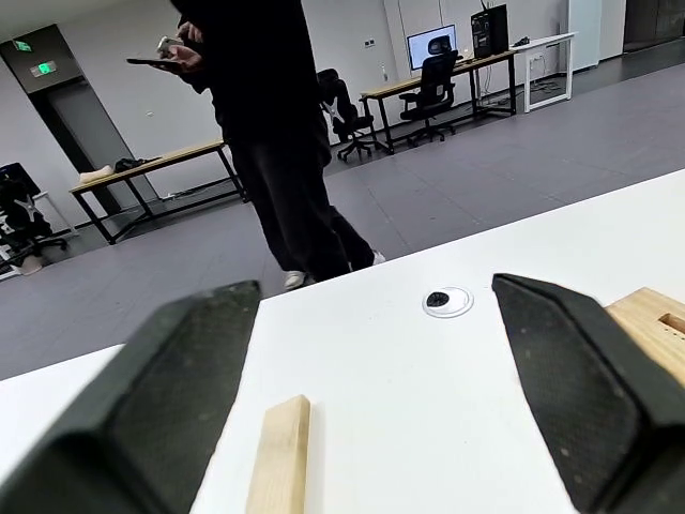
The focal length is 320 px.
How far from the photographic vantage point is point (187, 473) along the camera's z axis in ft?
0.200

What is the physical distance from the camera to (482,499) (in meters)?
0.217

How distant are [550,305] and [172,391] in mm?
77

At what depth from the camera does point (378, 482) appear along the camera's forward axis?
0.794ft

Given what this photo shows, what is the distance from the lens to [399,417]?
0.282 metres

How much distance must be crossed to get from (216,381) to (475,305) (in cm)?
34.8

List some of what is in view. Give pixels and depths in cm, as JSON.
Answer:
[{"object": "loose bar", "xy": [279, 455], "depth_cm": 26.9}]

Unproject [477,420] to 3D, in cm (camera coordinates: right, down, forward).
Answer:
(10.1, 11.8, 26.3)

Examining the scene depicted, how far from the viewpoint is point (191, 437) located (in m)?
0.063

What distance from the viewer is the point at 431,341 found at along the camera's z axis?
1.138ft

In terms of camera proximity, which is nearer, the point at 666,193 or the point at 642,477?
the point at 642,477

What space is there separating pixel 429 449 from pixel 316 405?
11.3cm

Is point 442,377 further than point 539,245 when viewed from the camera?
No

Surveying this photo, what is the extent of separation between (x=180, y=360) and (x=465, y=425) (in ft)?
0.846

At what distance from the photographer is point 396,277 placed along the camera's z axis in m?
0.459

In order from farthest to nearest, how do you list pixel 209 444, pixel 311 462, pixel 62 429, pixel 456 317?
pixel 456 317 → pixel 311 462 → pixel 209 444 → pixel 62 429

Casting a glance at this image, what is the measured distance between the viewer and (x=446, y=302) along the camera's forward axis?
38.9 cm

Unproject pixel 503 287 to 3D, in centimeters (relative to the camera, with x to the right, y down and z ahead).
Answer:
(4.1, 0.3, 8.8)
